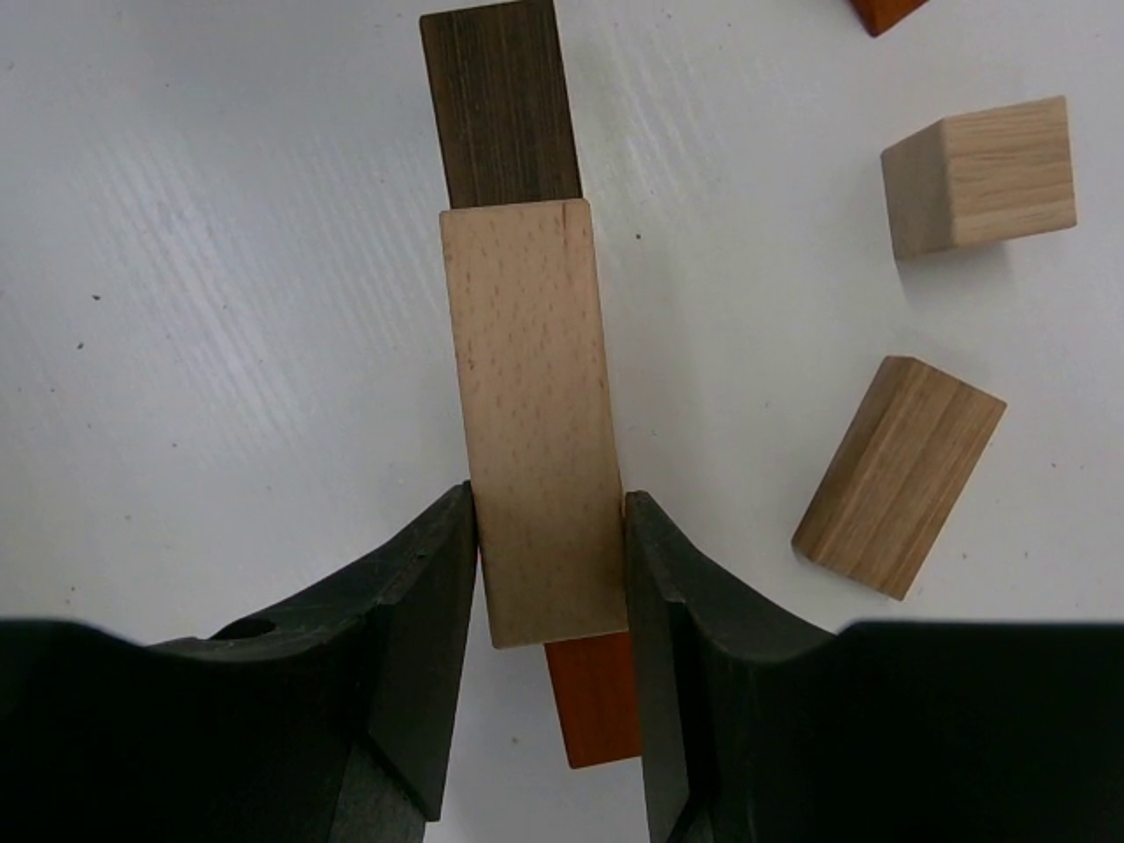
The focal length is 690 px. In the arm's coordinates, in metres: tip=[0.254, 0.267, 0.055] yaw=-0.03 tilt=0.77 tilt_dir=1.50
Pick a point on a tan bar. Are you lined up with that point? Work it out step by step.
Tan bar: at (533, 422)
Spot straight below the gripper: (550, 505)
Error right in the image ≈ -0.004 m
Error up in the image ≈ 0.019 m
Image right, in the arm's axes = (cos(yaw), sin(yaw)) = (cos(-0.03), sin(-0.03)) = (1.000, -0.030)
Image up, in the arm's axes = (-sin(yaw), cos(yaw)) = (0.030, 1.000)
Move = error right × image right + error up × image up = -0.004 × (1.000, -0.030) + 0.019 × (0.030, 1.000) = (-0.003, 0.019) m
Goal = tip + move = (0.254, 0.267) + (-0.003, 0.019) = (0.251, 0.286) m
Distance to move = √((-0.003)² + 0.019²) = 0.019 m
Lined up (within 0.02 m)? 0.019 < 0.02, so yes
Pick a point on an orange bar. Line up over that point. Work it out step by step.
Orange bar: at (592, 703)
Spot straight below the gripper: (550, 505)
Error right in the image ≈ 0.011 m
Error up in the image ≈ -0.053 m
Image right, in the arm's axes = (cos(yaw), sin(yaw)) = (cos(-0.03), sin(-0.03)) = (1.000, -0.030)
Image up, in the arm's axes = (-sin(yaw), cos(yaw)) = (0.030, 1.000)
Move = error right × image right + error up × image up = 0.011 × (1.000, -0.030) + (-0.053) × (0.030, 1.000) = (0.009, -0.053) m
Goal = tip + move = (0.254, 0.267) + (0.009, -0.053) = (0.263, 0.214) m
Distance to move = √(0.009² + (-0.053)²) = 0.054 m
Lined up before the move (within 0.02 m)? 0.054 ≥ 0.02, so no
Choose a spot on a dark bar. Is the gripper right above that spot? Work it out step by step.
Dark bar: at (506, 106)
Spot straight below the gripper: (550, 505)
Error right in the image ≈ -0.010 m
Error up in the image ≈ 0.086 m
Image right, in the arm's axes = (cos(yaw), sin(yaw)) = (cos(-0.03), sin(-0.03)) = (1.000, -0.030)
Image up, in the arm's axes = (-sin(yaw), cos(yaw)) = (0.030, 1.000)
Move = error right × image right + error up × image up = -0.010 × (1.000, -0.030) + 0.086 × (0.030, 1.000) = (-0.007, 0.086) m
Goal = tip + move = (0.254, 0.267) + (-0.007, 0.086) = (0.247, 0.353) m
Distance to move = √((-0.007)² + 0.086²) = 0.086 m
Lined up (within 0.02 m)? 0.086 ≥ 0.02, so no
